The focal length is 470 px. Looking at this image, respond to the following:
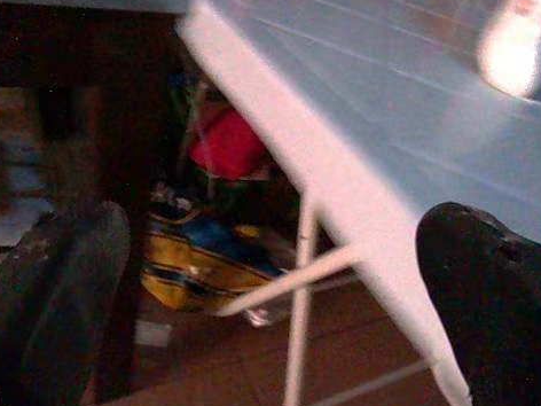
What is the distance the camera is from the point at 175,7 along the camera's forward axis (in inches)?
13.66

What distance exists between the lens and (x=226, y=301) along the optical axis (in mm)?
834

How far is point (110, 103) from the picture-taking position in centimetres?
38.9

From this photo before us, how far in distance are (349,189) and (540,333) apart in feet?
0.49

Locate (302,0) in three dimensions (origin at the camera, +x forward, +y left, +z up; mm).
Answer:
(396, -27, 172)

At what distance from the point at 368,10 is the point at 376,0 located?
45 millimetres

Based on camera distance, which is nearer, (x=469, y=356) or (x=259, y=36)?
(x=469, y=356)

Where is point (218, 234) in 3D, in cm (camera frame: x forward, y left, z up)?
(85.4, 9.6, -5.8)

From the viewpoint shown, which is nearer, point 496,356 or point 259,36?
point 496,356

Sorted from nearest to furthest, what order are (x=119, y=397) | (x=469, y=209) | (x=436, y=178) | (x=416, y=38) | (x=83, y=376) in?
1. (x=83, y=376)
2. (x=469, y=209)
3. (x=436, y=178)
4. (x=416, y=38)
5. (x=119, y=397)

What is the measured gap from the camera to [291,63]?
0.950 feet

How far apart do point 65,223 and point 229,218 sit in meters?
0.83

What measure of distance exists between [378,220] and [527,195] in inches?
3.44

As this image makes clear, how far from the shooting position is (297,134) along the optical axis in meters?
0.24

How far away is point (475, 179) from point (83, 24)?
0.913 ft

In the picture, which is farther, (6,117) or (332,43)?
(6,117)

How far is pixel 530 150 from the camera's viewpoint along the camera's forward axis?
275mm

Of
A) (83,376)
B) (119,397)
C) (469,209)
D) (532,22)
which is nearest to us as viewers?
(83,376)

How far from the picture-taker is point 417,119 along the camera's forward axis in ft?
0.89

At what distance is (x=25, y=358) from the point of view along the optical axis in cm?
5.8

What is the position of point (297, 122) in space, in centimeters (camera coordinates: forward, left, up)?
(24.7, -1.4, 4.3)

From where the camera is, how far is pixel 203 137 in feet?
2.89

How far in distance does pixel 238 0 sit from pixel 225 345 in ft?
2.25
